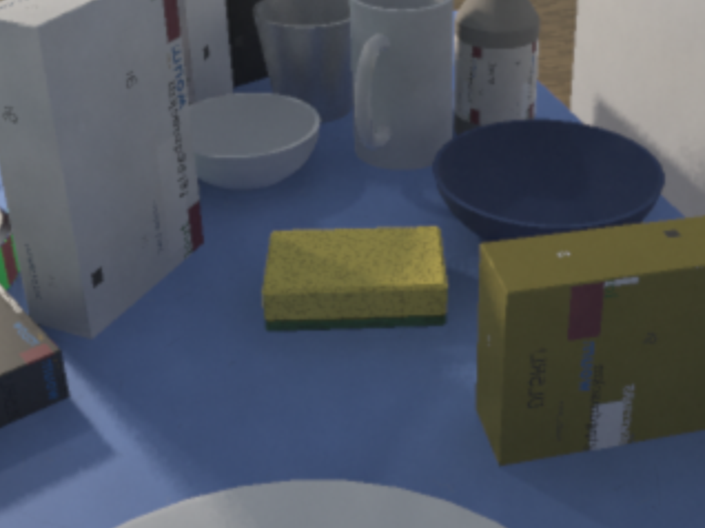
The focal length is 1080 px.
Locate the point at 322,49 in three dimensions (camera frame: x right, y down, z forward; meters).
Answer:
(-0.020, -0.144, 0.725)

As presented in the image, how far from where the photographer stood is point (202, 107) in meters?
0.71

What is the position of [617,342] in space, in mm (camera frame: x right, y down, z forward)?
(109, 33, 444)

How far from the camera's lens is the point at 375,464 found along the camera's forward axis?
0.47 m

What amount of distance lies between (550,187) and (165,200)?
0.23 m

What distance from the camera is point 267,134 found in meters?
0.72

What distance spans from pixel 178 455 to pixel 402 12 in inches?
11.77

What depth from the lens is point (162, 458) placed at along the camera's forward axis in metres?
0.49

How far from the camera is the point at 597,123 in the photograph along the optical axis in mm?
1002

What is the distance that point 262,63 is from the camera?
82.5cm

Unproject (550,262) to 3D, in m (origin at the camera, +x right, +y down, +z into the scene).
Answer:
(0.081, 0.000, 0.437)

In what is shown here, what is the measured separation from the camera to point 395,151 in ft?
2.28

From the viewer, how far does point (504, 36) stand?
2.239 feet

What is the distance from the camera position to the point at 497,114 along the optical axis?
2.336ft
